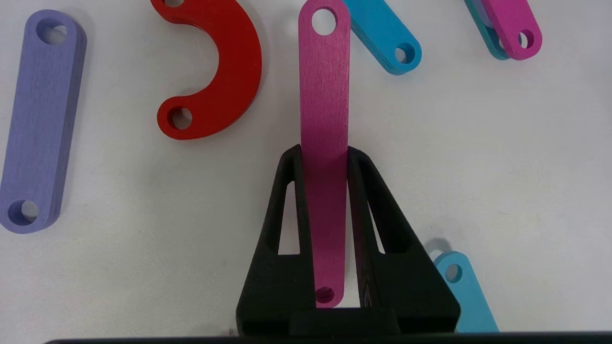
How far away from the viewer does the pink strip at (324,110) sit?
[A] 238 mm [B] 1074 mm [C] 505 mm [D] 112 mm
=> D
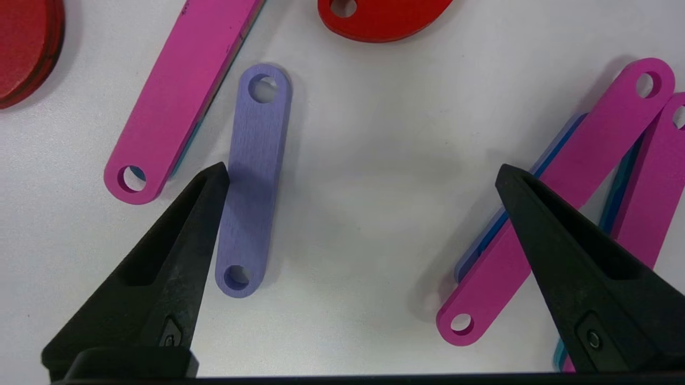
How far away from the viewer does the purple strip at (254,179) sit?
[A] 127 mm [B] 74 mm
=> A
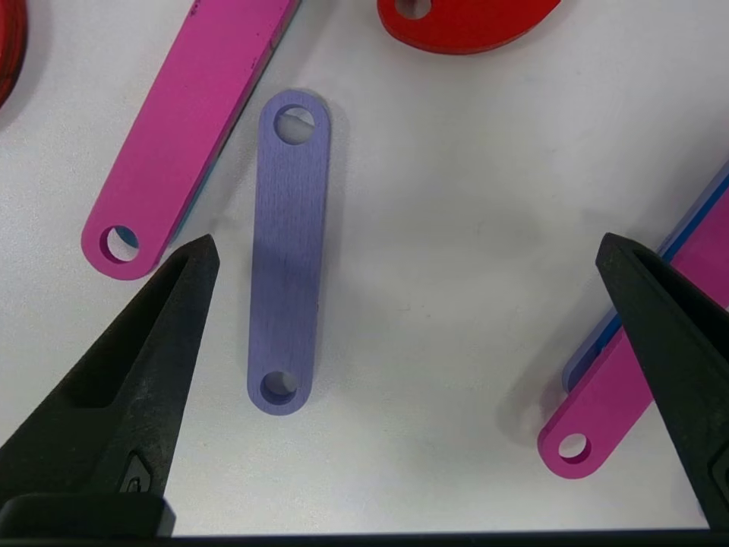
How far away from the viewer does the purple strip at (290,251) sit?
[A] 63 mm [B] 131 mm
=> B
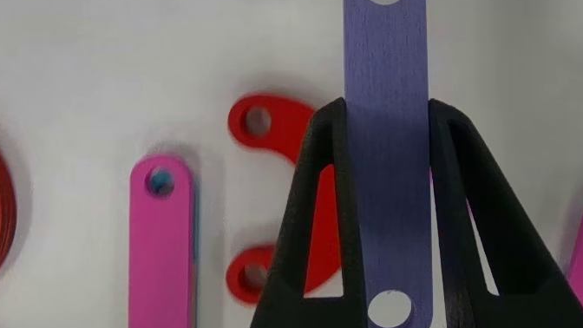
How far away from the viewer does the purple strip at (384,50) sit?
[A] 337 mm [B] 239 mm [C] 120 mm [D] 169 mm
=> C
